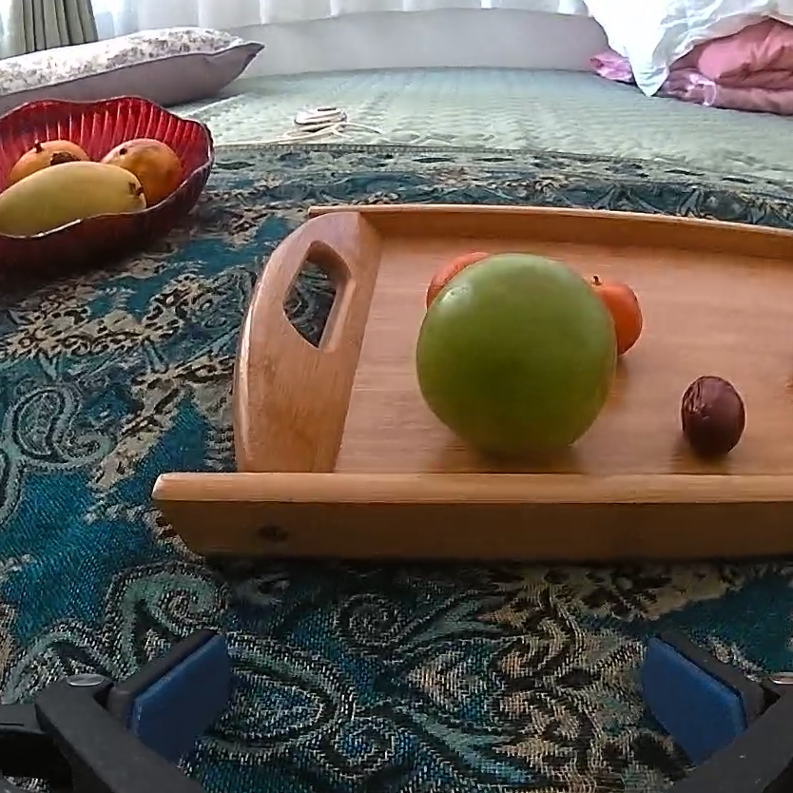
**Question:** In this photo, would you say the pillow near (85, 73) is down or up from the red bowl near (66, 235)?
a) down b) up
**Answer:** b

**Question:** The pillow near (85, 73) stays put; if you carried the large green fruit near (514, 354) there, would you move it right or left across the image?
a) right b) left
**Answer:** b

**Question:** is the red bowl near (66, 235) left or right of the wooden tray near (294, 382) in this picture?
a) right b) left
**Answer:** b

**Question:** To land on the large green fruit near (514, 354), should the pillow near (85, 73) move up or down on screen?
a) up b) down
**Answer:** b

